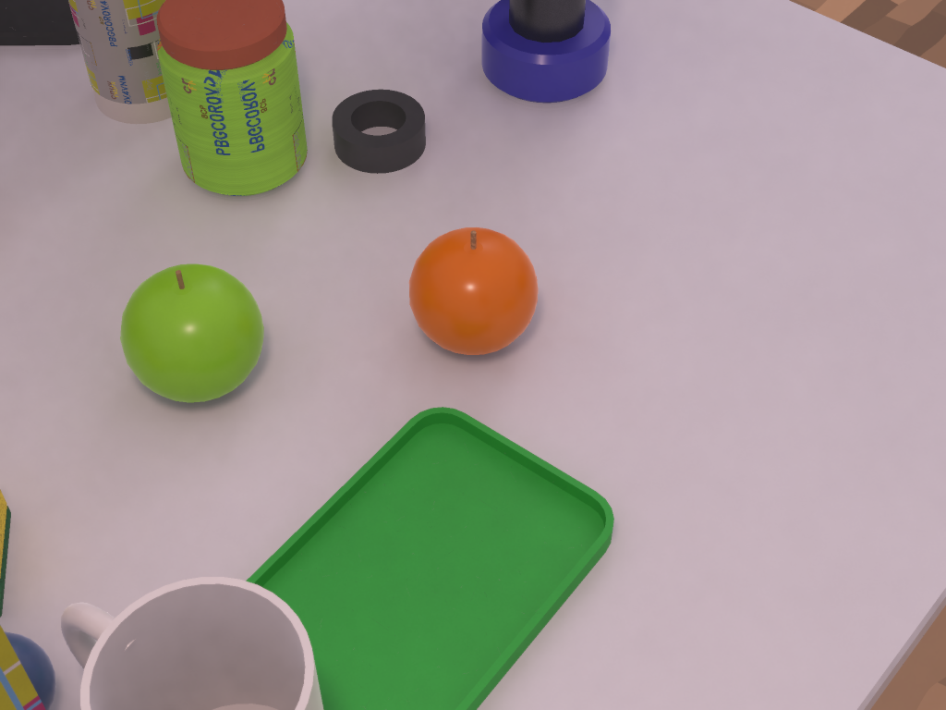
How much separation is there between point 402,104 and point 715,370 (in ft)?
0.82

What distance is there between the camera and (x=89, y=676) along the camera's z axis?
434 mm

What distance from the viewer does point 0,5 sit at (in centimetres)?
84.5

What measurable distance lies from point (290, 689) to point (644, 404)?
0.754 feet

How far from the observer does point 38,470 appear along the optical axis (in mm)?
609

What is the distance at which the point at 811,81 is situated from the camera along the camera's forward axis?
0.81 meters

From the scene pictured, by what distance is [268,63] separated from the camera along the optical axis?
67.8 centimetres

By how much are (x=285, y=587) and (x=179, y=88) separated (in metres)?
0.28

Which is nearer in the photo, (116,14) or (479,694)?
(479,694)

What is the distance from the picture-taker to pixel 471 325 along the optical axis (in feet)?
2.03

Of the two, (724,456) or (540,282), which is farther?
(540,282)

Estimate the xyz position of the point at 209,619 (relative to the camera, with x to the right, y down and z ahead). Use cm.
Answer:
(-9.7, 9.7, 47.5)

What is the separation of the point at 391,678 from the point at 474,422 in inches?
5.22

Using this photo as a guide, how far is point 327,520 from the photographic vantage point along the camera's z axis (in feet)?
1.92

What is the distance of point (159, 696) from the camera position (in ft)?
1.62

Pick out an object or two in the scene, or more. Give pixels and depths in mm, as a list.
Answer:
- mug (194,651): 489 mm
- tray (436,566): 570 mm

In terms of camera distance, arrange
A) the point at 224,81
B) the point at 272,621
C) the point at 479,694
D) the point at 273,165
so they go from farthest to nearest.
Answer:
the point at 273,165 → the point at 224,81 → the point at 479,694 → the point at 272,621

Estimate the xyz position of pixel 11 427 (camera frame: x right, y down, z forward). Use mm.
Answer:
(-223, 35, 625)
